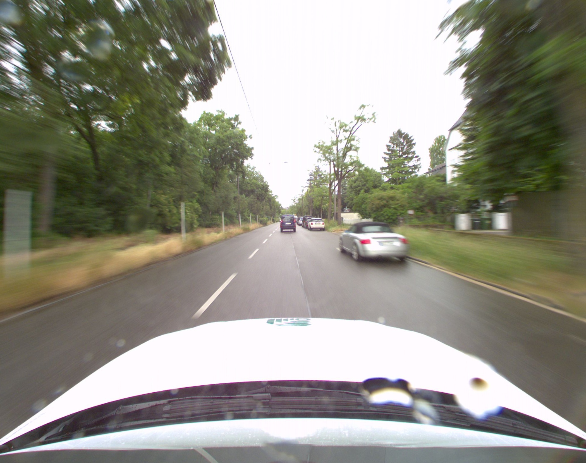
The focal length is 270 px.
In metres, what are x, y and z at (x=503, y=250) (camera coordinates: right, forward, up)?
(4.90, 6.53, -0.41)

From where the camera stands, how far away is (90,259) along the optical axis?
24.7 ft

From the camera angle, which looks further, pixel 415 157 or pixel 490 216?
pixel 415 157

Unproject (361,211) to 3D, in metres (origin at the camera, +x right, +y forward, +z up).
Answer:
(8.21, 32.75, 2.40)

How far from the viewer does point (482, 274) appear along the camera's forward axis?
6.56 m

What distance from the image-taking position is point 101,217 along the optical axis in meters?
19.7

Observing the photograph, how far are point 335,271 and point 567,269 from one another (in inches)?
184

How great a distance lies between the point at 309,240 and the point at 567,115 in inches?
533

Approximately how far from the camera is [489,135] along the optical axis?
9.88 meters

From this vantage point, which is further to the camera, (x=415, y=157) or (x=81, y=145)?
(x=415, y=157)

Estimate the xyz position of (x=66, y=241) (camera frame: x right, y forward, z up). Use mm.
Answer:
(-11526, 13470, -508)

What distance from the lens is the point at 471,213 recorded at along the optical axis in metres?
23.0

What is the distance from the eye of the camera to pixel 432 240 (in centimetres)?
1032

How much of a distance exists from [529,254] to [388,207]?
827 inches

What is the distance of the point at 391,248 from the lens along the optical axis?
8.86 meters

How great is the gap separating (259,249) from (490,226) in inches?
773

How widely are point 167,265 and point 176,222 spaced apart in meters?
17.6

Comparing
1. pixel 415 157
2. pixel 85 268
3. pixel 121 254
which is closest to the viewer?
pixel 85 268

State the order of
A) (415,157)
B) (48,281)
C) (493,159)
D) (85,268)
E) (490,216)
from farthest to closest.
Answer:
(415,157)
(490,216)
(493,159)
(85,268)
(48,281)

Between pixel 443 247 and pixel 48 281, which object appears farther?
pixel 443 247

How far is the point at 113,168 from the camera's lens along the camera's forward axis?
22.4 metres

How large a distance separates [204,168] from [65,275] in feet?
124

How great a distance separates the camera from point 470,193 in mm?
12762
